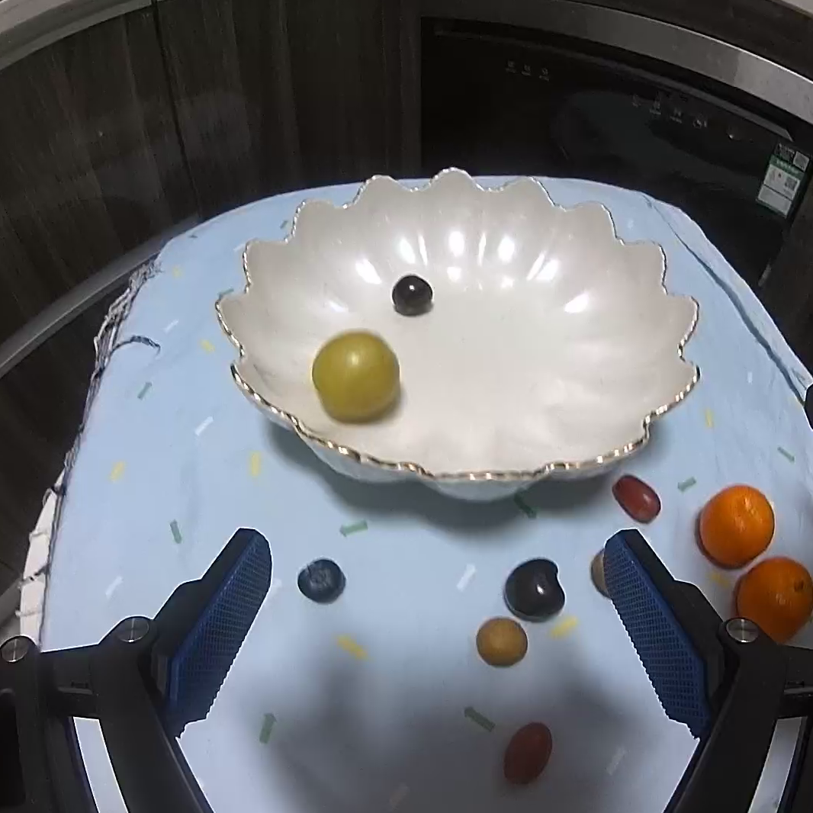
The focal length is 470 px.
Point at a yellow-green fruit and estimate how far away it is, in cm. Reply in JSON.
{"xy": [355, 376], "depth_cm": 24.5}
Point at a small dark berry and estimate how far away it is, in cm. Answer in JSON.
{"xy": [412, 294], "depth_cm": 31.4}
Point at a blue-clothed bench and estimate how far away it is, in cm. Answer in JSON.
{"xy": [412, 711], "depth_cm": 17.6}
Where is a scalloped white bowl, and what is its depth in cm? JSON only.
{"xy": [596, 376], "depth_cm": 28.6}
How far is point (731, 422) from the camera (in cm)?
27.2
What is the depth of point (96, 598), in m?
0.193
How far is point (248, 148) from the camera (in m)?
0.536
